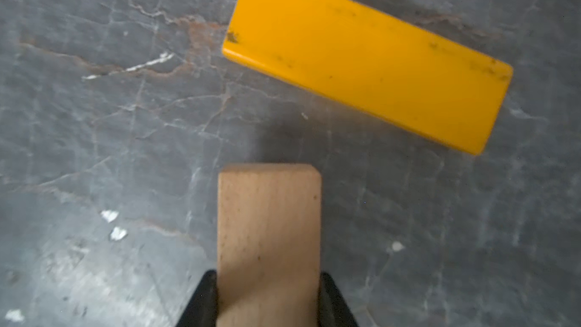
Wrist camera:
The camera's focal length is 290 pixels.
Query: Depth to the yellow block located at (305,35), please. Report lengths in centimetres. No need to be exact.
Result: Depth: 9 centimetres.
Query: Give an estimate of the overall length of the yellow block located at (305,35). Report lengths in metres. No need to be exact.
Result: It's about 0.09 metres long.
